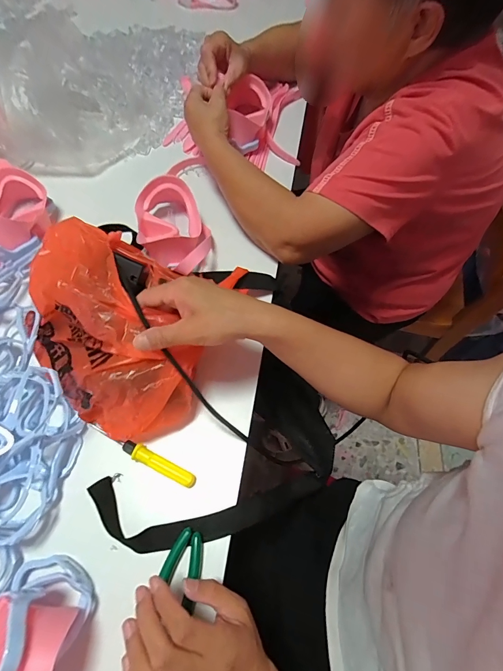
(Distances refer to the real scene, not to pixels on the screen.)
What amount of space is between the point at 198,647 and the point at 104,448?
8.40 inches

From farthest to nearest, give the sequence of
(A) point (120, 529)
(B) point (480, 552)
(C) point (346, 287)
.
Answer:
(C) point (346, 287) > (A) point (120, 529) > (B) point (480, 552)

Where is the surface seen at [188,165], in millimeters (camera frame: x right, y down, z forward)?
(-110, -298, 610)

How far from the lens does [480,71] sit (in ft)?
1.414

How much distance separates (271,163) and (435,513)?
1.941 ft

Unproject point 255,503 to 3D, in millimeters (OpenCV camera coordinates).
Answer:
(5, 182, 377)

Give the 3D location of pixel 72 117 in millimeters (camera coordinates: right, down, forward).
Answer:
(-319, -388, 619)

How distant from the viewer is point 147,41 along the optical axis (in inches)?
31.15

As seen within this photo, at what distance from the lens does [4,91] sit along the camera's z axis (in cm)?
52.1

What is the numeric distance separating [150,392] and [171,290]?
0.108m

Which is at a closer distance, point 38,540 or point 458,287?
point 38,540

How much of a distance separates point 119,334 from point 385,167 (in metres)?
0.382

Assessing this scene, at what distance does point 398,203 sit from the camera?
0.470 meters

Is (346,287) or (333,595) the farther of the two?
(346,287)

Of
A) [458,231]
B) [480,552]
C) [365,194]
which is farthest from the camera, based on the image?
[458,231]

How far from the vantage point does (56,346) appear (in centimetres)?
41.6

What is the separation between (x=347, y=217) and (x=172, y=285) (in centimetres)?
26.5

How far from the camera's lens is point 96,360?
0.366 metres

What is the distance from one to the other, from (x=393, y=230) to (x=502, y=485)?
37.9cm

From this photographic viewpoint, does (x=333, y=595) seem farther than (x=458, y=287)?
No

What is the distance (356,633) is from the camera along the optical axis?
353 millimetres

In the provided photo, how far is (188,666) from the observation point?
257 mm

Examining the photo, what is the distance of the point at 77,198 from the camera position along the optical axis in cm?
60.5
